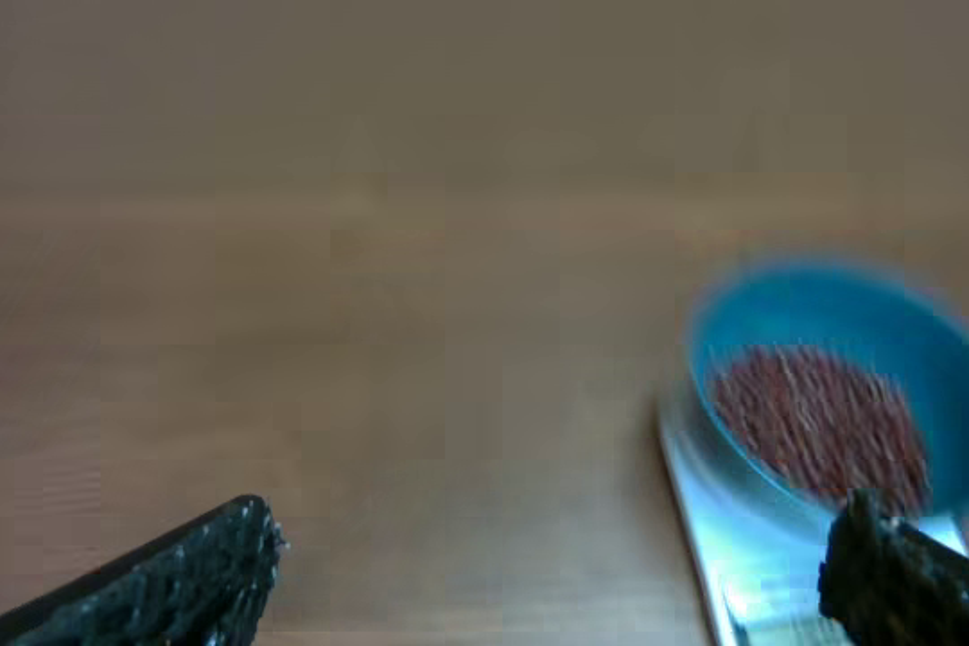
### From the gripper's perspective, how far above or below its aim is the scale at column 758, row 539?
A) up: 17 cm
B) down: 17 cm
B

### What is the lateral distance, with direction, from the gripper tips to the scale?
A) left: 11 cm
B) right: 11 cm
B

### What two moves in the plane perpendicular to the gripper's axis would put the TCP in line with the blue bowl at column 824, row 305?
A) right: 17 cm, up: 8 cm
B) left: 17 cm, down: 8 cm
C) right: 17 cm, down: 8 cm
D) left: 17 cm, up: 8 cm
C

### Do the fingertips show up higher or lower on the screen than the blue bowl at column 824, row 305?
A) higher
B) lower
B

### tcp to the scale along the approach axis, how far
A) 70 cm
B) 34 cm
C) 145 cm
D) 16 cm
D

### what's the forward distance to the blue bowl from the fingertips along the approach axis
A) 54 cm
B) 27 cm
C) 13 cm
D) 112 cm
B

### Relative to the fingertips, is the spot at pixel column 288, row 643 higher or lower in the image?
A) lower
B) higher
A

